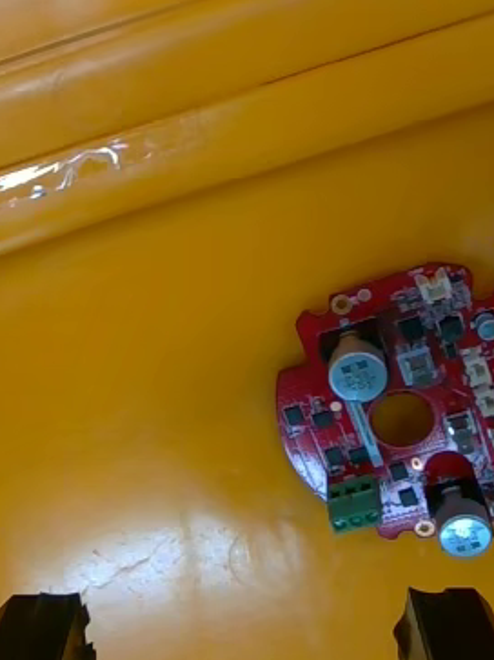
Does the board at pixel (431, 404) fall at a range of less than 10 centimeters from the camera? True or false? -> false
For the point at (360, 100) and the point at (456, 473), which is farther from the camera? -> point at (456, 473)
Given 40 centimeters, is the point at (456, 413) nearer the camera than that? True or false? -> true
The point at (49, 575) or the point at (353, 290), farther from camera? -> point at (49, 575)
